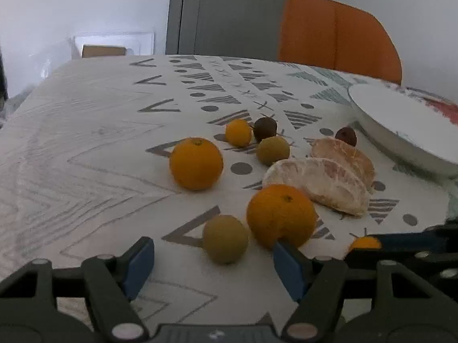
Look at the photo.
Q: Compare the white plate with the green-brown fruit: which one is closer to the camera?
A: the green-brown fruit
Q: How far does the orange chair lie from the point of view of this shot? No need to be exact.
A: 802 millimetres
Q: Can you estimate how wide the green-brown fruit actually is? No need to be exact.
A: 26 millimetres
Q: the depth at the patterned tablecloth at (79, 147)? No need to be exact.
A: 234 millimetres
